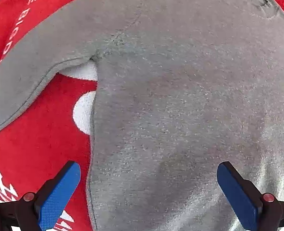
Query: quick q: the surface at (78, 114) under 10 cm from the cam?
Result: no
